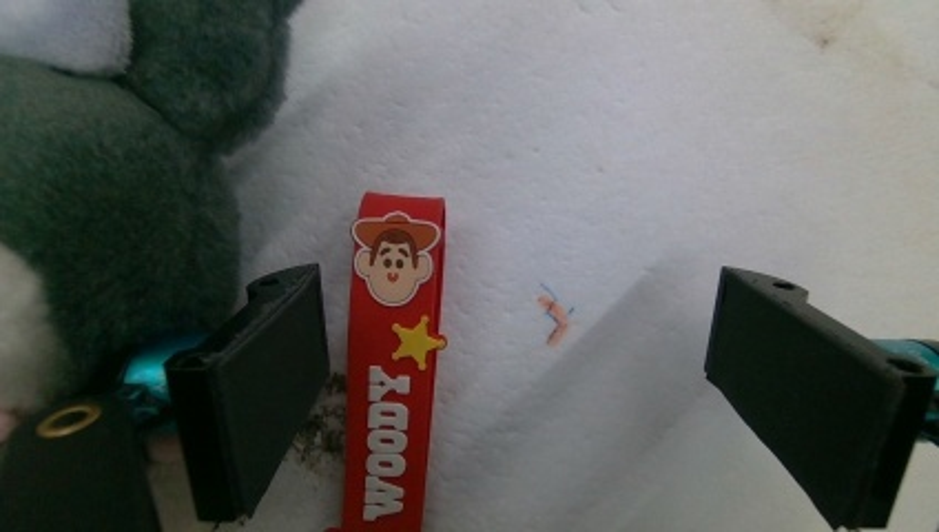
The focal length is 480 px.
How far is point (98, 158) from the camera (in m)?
0.06
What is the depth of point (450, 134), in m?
0.11
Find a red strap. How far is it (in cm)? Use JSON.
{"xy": [395, 342], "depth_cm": 9.2}
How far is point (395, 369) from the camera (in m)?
0.09
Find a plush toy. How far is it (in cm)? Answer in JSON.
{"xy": [122, 125], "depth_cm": 6.5}
